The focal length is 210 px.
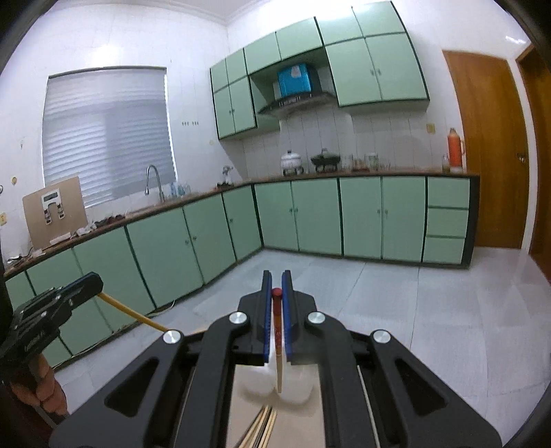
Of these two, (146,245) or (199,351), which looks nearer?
(199,351)

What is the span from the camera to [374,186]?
1491 millimetres

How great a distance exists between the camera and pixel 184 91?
193.4 centimetres

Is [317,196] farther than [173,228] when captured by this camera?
Yes

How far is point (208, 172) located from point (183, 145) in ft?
1.498

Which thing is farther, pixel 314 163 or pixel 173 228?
pixel 314 163

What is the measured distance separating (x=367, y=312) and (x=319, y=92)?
1741mm

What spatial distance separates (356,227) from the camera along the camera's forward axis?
1693 millimetres

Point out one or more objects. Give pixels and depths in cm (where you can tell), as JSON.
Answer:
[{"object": "holder", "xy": [297, 389], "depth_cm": 28.3}, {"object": "beige tabletop", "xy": [296, 426]}, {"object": "red-topped chopstick", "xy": [278, 348]}]

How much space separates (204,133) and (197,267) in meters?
1.579

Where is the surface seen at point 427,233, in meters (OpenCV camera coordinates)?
(1.171, 0.059, 1.332)

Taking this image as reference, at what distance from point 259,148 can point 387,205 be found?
1801 mm

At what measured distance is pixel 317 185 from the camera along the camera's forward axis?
178.1 centimetres

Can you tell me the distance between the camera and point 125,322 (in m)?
1.146

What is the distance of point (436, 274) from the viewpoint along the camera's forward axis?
128.5 centimetres

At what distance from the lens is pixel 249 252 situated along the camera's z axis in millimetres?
2208

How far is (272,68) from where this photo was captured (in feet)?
5.719

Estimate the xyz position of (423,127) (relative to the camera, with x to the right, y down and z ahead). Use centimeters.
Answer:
(138.0, -91.9, 146.6)
